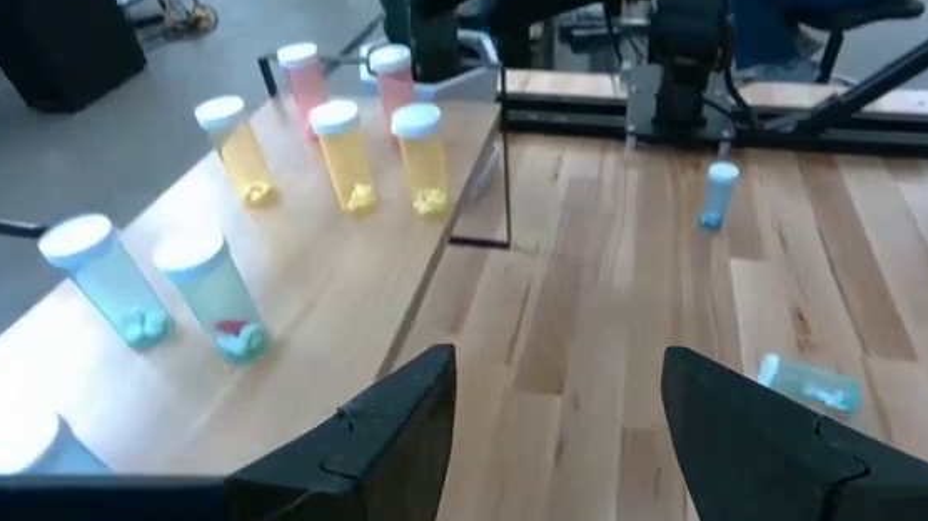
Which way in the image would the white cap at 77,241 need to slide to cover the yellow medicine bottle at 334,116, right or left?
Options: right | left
right
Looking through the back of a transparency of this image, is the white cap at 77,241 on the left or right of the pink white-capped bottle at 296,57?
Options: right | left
right
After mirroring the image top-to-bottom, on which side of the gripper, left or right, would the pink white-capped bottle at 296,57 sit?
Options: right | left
left
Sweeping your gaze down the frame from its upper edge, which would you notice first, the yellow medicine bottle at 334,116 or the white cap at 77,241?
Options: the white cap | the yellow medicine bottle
the yellow medicine bottle
